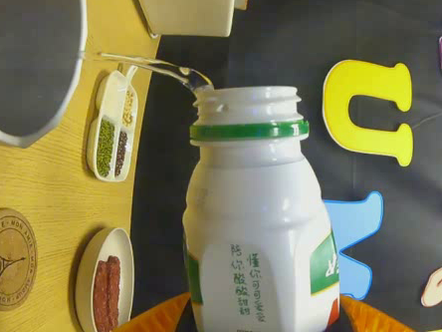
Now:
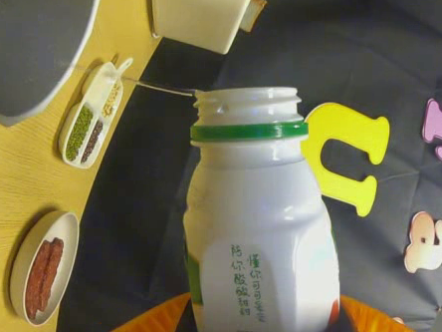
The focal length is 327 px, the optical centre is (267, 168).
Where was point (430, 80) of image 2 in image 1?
[435, 19]
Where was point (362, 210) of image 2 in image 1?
[404, 160]
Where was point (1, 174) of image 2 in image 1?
[38, 206]
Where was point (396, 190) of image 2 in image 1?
[432, 133]
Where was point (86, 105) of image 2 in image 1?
[104, 118]
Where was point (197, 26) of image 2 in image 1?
[192, 15]
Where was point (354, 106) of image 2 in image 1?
[369, 58]
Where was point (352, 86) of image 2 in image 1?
[361, 40]
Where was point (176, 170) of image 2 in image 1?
hidden
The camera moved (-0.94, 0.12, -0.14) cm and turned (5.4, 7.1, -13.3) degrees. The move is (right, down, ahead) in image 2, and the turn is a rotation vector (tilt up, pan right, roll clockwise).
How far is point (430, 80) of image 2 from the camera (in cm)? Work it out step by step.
Match in image 1: (435, 19)
Lens distortion: too large to triangulate
Depth by eye ≈ 103.0 cm
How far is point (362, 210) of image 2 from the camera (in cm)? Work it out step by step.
Match in image 1: (404, 160)
Lens distortion: too large to triangulate
Depth by eye ≈ 90.9 cm
